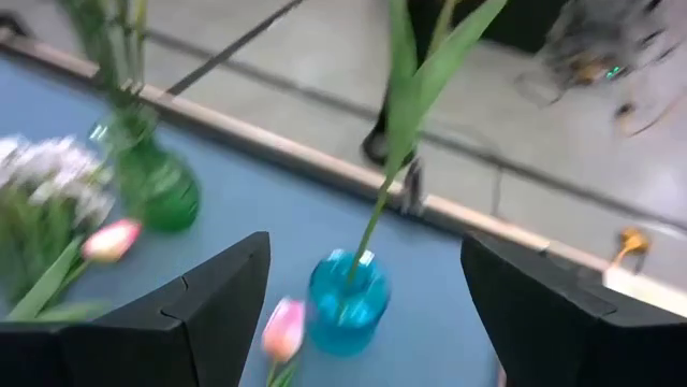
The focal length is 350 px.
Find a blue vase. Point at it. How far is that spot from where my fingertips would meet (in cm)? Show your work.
Where the fingertips would meet: pixel (375, 250), depth ≈ 10.9 cm
Blue vase: pixel (346, 303), depth ≈ 25.4 cm
Ahead = object depth - fingertip depth = 25.4 - 10.9 = 14.5 cm
Right of the fingertips ≈ -0.7 cm
Down from the fingertips ≈ 6.4 cm
Distance = √(ahead² + right² + down²) = √(14.5² + (-0.7)² + 6.4²) = 15.9 cm
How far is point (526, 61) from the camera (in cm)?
222.0
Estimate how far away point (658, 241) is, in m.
1.440
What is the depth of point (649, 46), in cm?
239.2
